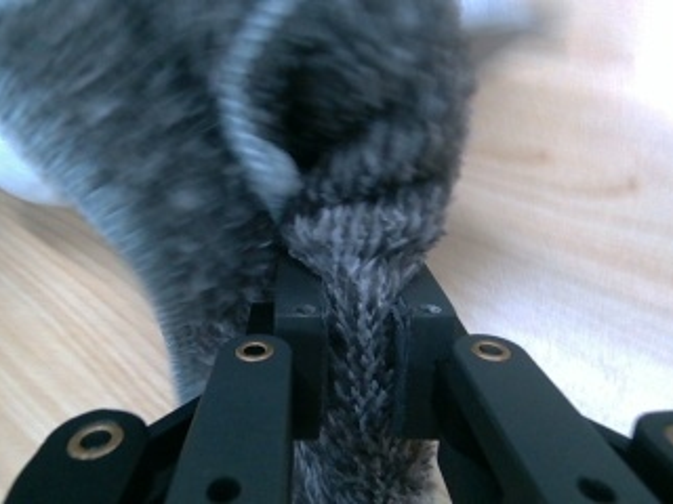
The grey knit at pixel 369,261 — depth?
Answer:
8.3 centimetres
Estimate depth: the spot at 560,36.
Answer:
21.5 centimetres
Of the spot at 598,166 and the spot at 287,355, which has the smaller depth?
Answer:
the spot at 287,355
Length of the straight line joining the grey knit at pixel 369,261 and the spot at 287,355?
Answer:
2.4 centimetres
